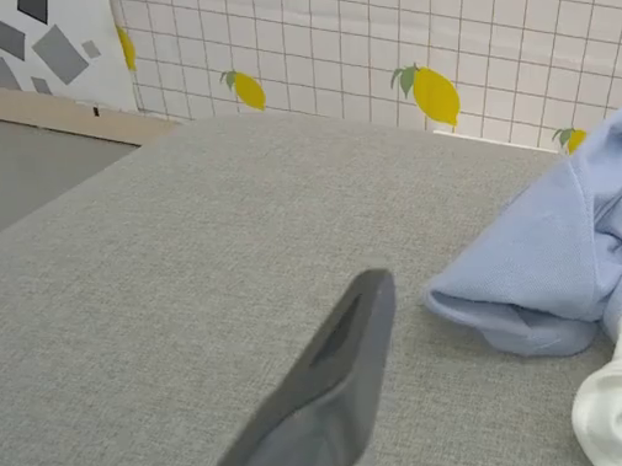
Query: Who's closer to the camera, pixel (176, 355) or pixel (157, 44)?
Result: pixel (176, 355)
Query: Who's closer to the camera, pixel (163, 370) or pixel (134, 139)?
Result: pixel (163, 370)
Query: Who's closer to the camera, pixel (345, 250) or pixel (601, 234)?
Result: pixel (601, 234)
